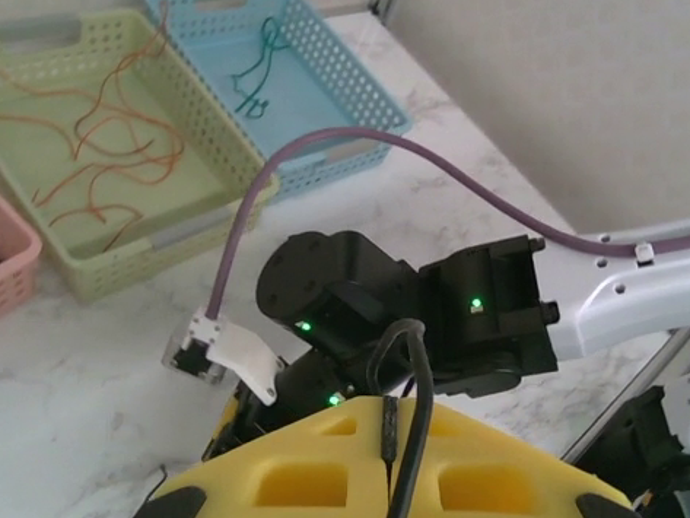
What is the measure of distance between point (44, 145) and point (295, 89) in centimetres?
32.1

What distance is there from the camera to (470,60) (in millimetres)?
925

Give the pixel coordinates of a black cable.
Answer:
[406, 467]

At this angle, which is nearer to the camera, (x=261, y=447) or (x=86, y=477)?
(x=261, y=447)

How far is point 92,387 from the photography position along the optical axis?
49.7 centimetres

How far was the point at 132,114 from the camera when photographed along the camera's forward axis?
0.667m

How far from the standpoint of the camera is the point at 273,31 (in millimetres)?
809

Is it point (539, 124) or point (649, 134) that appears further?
point (539, 124)

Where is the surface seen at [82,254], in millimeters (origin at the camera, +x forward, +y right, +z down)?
(554, -247, -4)

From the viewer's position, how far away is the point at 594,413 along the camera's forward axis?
2.107 feet

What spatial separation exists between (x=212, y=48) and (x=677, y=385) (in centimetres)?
68.1

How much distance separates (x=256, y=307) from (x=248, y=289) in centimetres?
2.2

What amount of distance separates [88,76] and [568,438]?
0.677 meters

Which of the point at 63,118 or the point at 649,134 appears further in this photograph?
the point at 649,134

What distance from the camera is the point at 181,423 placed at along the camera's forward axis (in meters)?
0.501

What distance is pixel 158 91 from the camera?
0.678m

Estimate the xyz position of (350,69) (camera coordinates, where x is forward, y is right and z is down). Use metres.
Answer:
(0.743, 0.008, -0.248)

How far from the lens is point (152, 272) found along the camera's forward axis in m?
0.561
